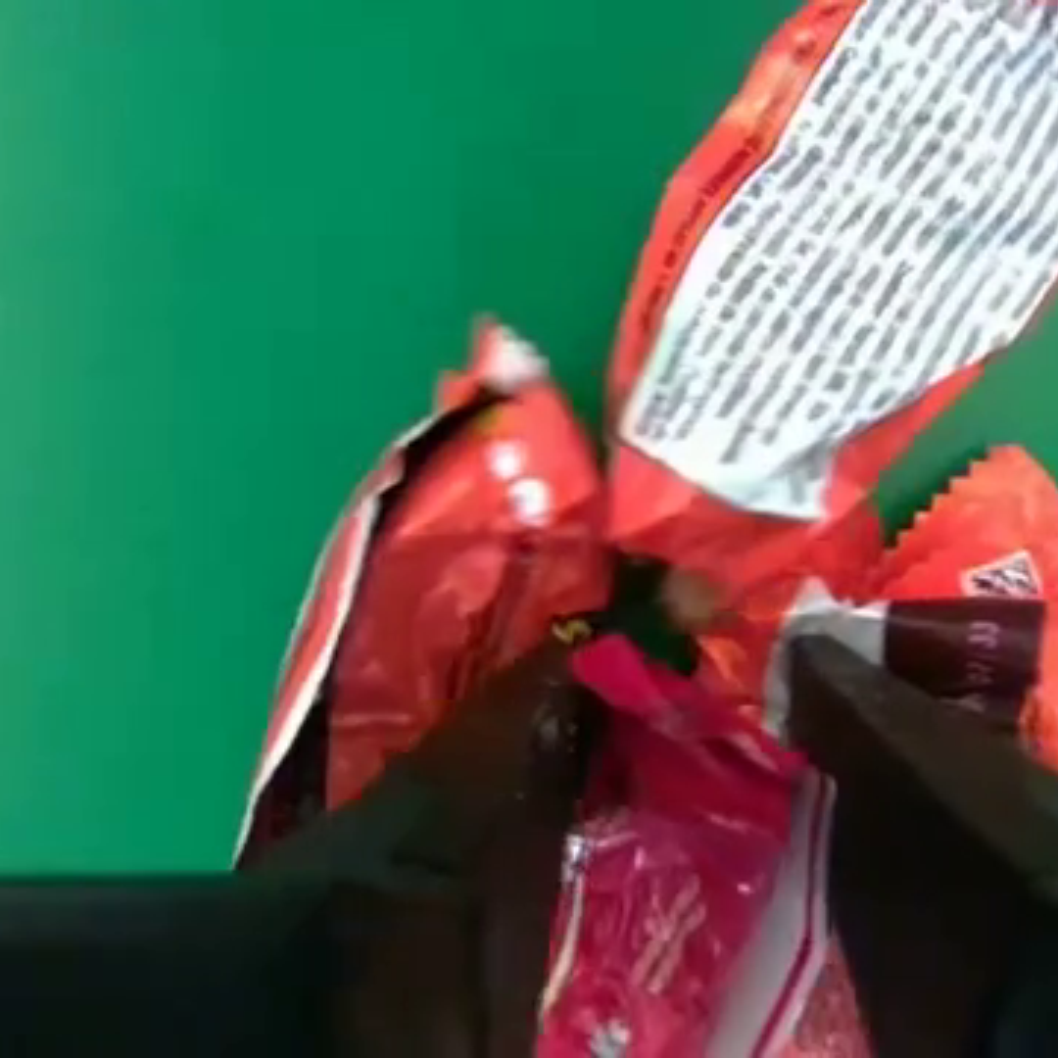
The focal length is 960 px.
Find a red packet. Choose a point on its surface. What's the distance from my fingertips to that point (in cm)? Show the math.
Where the fingertips would meet: pixel (688, 689), depth ≈ 10.9 cm
Red packet: pixel (880, 218), depth ≈ 9.2 cm
Forward = object depth − fingertip depth = 9.2 − 10.9 = -1.7 cm
Right of the fingertips ≈ 1.7 cm
Down from the fingertips ≈ -4.8 cm
Total distance = √(forward² + right² + down²) = √((-1.7)² + 1.7² + (-4.8)²) = 5.4 cm
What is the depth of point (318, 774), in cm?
9.8
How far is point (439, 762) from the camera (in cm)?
7.4
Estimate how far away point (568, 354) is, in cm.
11.3
